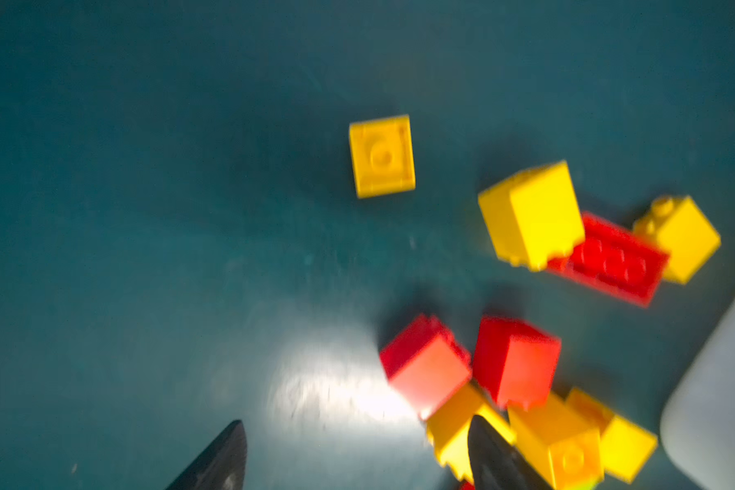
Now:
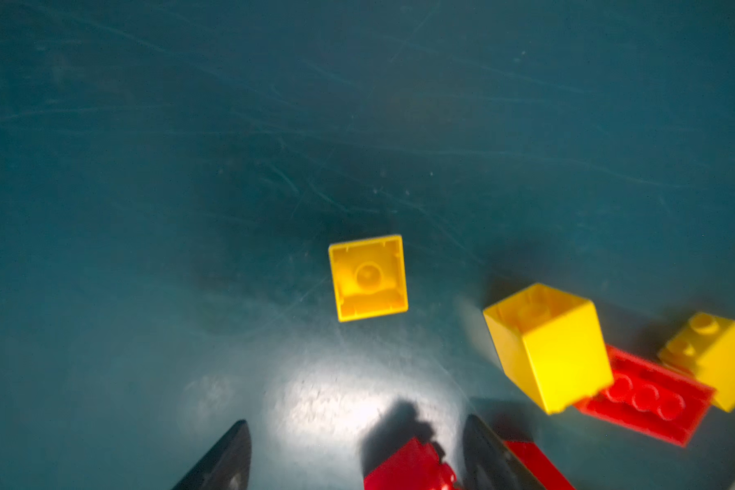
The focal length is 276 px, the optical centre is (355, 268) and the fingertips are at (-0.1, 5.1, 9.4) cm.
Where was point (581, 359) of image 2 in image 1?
[558, 216]
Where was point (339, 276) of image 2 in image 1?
[357, 156]
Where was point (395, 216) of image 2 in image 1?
[401, 109]
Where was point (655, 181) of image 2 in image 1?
[618, 82]
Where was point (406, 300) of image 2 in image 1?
[413, 177]
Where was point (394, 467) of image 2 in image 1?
[405, 337]
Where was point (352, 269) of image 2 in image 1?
[368, 151]
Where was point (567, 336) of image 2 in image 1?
[546, 195]
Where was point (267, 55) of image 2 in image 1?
out of view
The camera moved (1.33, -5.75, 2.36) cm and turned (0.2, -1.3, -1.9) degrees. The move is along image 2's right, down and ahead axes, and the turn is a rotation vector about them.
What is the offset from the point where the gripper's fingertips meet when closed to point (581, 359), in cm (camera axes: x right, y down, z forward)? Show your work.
In image 1: (558, 216)
Lens distortion: small
Corrected for the turn = (558, 216) rotated by (-0.2, 1.3, 1.9) degrees = (569, 223)
Disparity in y = 223 - 359 = -136 px
Pixels from centre = 223 - 268 = -45 px
Depth = (focal length * move down - pixels from centre * move ahead) / disparity = (276 * (-5.75) - (-45) * 2.36) / (-136) = (-1587 - (-106.2)) / (-136) = -1480.8 / (-136) = 10.9 cm
Right of the camera: about 8.9 cm
Down from the camera: about 3.3 cm
Offset = (right, down, depth) - fingertips = (8.9, 3.3, 10.9) - (-0.1, 5.1, 9.4) = (9.0, -1.8, 1.5) cm
Would closing now pinch that exact spot? no
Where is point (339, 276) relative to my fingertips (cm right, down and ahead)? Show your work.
In image 1: (357, 156)
Lens distortion: small
Corrected for the turn = (357, 156) rotated by (-0.2, 1.3, 1.9) degrees = (367, 157)
Disparity in y = 157 - 276 = -119 px
Pixels from centre = 157 - 268 = -111 px
Depth = (focal length * move down - pixels from centre * move ahead) / disparity = (276 * (-5.75) - (-111) * 2.36) / (-119) = (-1587 - (-261.96)) / (-119) = -1325.04 / (-119) = 11.1 cm
Right of the camera = (x - centre x) * depth / focal length = (339 - 355) * 11.1 / 276 = -0.6 cm
Down from the camera = (y - centre y) * depth / focal length = (276 - 268) * 11.1 / 276 = 0.3 cm
Offset = (right, down, depth) - fingertips = (-0.6, 0.3, 11.1) - (-0.1, 5.1, 9.4) = (-0.5, -4.8, 1.7) cm
Would closing now pinch that exact spot? no
